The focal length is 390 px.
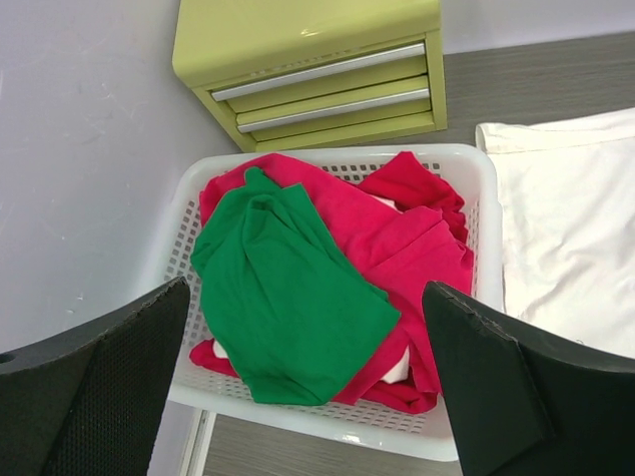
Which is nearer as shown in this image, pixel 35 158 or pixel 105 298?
pixel 35 158

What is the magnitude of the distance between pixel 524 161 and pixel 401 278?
0.739 ft

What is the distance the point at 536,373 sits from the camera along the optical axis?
77 millimetres

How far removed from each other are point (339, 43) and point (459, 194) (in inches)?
7.38

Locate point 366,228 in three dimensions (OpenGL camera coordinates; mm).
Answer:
(46, 9, -376)

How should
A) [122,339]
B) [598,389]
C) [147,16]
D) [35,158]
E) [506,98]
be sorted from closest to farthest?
[598,389] → [122,339] → [35,158] → [147,16] → [506,98]

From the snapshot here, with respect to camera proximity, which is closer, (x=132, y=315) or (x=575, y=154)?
(x=132, y=315)

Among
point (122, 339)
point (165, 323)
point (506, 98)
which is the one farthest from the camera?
point (506, 98)

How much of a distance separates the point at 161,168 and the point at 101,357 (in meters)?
0.406

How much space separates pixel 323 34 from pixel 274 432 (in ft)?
1.356

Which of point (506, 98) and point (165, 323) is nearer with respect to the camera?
point (165, 323)

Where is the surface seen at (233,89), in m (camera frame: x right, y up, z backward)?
(-0.095, 0.168, -0.446)

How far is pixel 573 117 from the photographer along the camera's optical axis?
44.5cm

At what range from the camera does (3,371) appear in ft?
0.214

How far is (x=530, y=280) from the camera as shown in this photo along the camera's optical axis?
1.279 ft

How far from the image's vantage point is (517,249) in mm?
406

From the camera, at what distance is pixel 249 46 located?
1.288 feet

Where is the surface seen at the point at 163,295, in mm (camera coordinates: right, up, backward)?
(-49, -18, -126)

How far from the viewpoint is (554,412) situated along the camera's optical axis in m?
0.071

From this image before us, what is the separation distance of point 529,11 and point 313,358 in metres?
0.484

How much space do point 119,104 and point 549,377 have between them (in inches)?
17.16

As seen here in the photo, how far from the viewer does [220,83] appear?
0.437 meters

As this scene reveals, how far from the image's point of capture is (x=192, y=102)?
49.8cm
